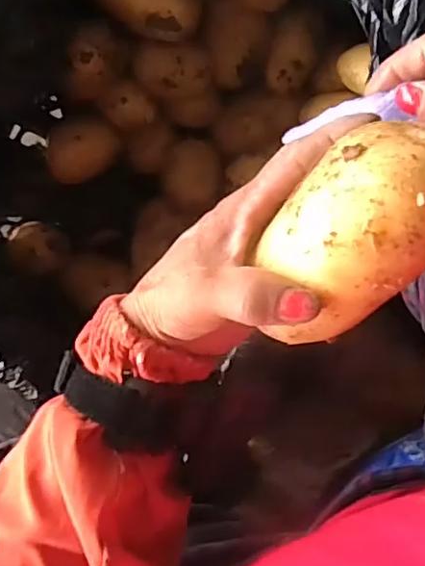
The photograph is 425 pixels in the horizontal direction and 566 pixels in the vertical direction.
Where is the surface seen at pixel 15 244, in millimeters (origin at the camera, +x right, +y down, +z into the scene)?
(-223, -47, 708)

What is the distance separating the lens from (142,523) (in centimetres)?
29.2

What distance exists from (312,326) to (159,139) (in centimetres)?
50.7

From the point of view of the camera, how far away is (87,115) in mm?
651

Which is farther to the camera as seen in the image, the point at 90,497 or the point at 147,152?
the point at 147,152

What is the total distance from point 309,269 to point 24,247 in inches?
21.34

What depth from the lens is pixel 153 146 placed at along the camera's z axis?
2.337 feet

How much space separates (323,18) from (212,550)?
53.5 cm

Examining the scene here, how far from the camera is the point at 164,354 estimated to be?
0.285 m

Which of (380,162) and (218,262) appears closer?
(380,162)

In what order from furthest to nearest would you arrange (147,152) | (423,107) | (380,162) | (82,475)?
(147,152) → (82,475) → (423,107) → (380,162)

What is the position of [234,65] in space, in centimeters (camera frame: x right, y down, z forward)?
(2.4, -24.0, 64.7)

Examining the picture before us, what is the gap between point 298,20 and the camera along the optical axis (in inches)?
25.31

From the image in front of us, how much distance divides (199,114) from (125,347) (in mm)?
483

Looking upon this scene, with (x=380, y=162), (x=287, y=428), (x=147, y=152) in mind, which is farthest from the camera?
(x=147, y=152)

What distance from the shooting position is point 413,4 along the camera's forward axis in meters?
0.442

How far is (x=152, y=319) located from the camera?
0.277 metres

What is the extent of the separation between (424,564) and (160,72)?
525mm

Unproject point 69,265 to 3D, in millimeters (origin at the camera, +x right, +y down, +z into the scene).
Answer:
(-171, -24, 748)

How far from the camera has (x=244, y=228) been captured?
26.1 centimetres

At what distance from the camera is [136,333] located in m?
0.283

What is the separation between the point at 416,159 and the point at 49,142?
0.561m

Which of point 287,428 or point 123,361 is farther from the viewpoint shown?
point 287,428
